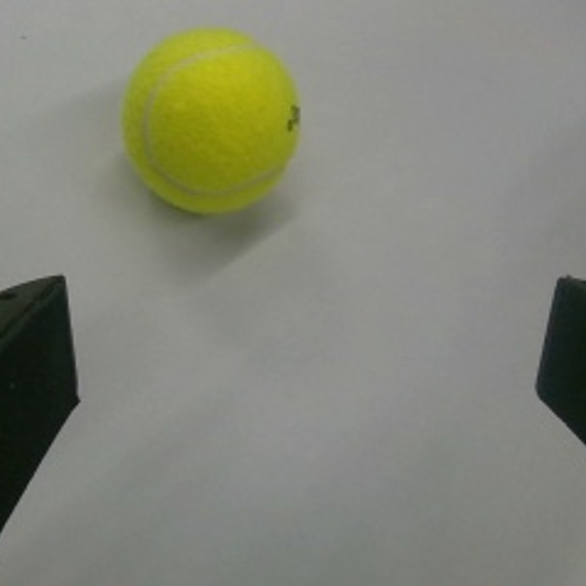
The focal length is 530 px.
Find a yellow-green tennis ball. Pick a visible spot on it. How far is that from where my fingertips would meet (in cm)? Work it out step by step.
Where the fingertips would meet: pixel (299, 302), depth: about 11.2 cm
Yellow-green tennis ball: pixel (211, 108), depth: about 16.9 cm
Forward = object depth - fingertip depth = 16.9 - 11.2 = 5.7 cm
Right of the fingertips: about -2.3 cm
Down from the fingertips: about -6.1 cm
Distance = sqrt(forward^2 + right^2 + down^2) = sqrt(5.7^2 + (-2.3)^2 + (-6.1)^2) = 8.7 cm
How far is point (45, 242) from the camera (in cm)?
20.0
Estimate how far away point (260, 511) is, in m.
0.177
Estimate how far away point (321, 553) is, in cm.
17.6
